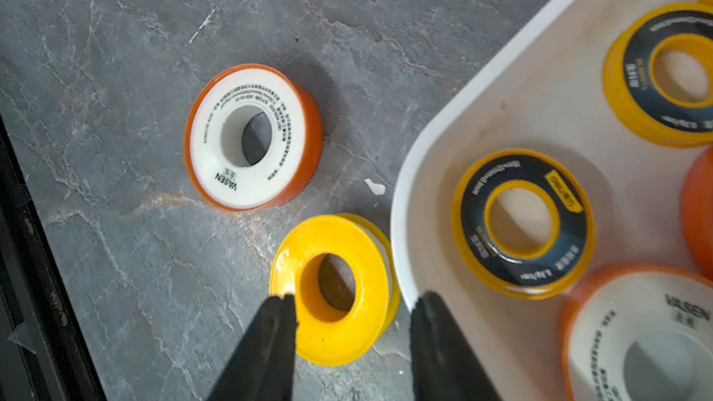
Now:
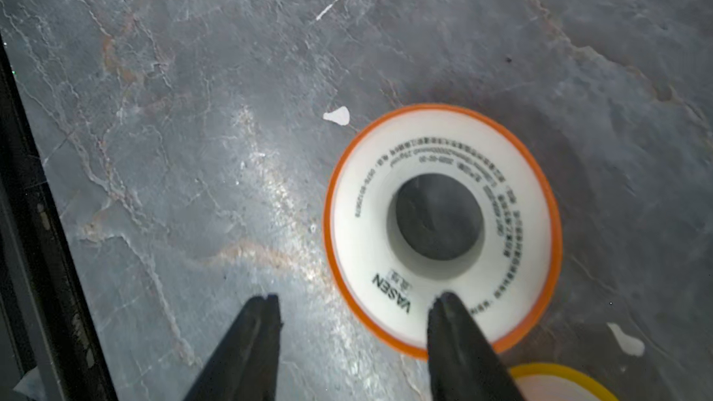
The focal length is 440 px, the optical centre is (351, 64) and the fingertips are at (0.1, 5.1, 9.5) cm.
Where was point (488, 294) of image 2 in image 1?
[276, 166]
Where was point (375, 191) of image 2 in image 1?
[214, 125]
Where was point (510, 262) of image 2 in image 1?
[286, 144]
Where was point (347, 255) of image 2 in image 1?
[200, 167]
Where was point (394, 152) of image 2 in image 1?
[222, 100]
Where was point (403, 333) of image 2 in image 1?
[234, 202]
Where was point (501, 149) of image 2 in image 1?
[276, 82]
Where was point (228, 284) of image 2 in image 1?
[146, 224]
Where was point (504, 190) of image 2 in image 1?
[279, 104]
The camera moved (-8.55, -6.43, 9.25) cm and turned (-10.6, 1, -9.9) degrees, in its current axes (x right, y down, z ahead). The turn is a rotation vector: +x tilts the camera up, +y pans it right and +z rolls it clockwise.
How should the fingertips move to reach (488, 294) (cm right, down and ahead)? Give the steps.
Match in image 1: (276, 166)
Lens distortion: small
Corrected for the turn = (276, 166) rotated by (10.6, -1, 9.9) degrees = (261, 69)
Disparity in x = 261 - 488 = -227 px
Pixels from centre = 261 - 351 = -90 px
Depth = (focal length * move right - pixels from centre * move ahead) / disparity = (440 * (-8.55) - (-90) * 9.25) / (-227) = (-3762 - (-832.5)) / (-227) = -2929.5 / (-227) = 12.9 cm
Right of the camera ~ 4.1 cm
Down from the camera ~ 6.3 cm
Offset = (right, down, depth) - fingertips = (4.1, 6.3, 12.9) - (0.1, 5.1, 9.5) = (4.0, 1.2, 3.4) cm
Between the fingers? no
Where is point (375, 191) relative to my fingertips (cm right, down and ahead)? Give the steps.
Match in image 1: (214, 125)
Lens distortion: small
Corrected for the turn = (214, 125) rotated by (10.6, -1, 9.9) degrees = (205, 19)
Disparity in y = 19 - 191 = -172 px
Pixels from centre = 19 - 64 = -45 px
Depth = (focal length * move down - pixels from centre * move ahead) / disparity = (440 * (-6.43) - (-45) * 9.25) / (-172) = (-2829.2 - (-416.25)) / (-172) = -2412.95 / (-172) = 14.0 cm
Right of the camera ~ 0.8 cm
Down from the camera ~ 3.7 cm
Offset = (right, down, depth) - fingertips = (0.8, 3.7, 14.0) - (0.1, 5.1, 9.5) = (0.7, -1.4, 4.5) cm
Between the fingers? no
